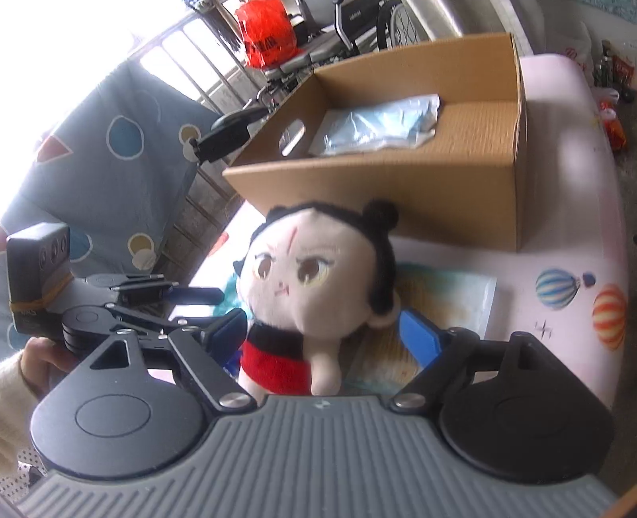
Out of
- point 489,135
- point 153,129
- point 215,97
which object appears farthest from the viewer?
point 215,97

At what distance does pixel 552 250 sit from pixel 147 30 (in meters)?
2.028

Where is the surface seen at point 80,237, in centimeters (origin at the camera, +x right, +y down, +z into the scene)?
(-114.4, -5.2, 105.1)

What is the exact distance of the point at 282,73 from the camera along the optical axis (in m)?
1.116

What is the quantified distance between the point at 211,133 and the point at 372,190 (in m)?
0.927

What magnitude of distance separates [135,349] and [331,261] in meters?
0.168

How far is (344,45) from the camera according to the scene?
906 millimetres

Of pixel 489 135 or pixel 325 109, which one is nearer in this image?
pixel 489 135

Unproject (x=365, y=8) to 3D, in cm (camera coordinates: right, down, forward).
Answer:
(18.0, -101.9, 94.8)

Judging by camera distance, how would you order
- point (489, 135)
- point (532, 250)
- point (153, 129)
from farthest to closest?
point (153, 129) → point (489, 135) → point (532, 250)

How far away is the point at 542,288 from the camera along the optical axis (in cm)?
21.9

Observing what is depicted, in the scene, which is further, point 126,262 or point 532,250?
point 126,262

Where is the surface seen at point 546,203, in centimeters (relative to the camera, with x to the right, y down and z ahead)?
(25.0, -5.1, 25.9)

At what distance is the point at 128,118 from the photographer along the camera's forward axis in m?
1.119

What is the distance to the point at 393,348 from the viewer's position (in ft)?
0.842

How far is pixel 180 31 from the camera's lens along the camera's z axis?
3.912 ft

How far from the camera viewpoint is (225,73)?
147.7 centimetres

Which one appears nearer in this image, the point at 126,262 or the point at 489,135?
the point at 489,135

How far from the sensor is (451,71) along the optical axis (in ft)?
1.265

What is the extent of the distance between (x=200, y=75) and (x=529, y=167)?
1697mm

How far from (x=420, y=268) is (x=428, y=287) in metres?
0.025

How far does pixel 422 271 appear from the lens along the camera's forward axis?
29.3cm

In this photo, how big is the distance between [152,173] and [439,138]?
1.353 metres
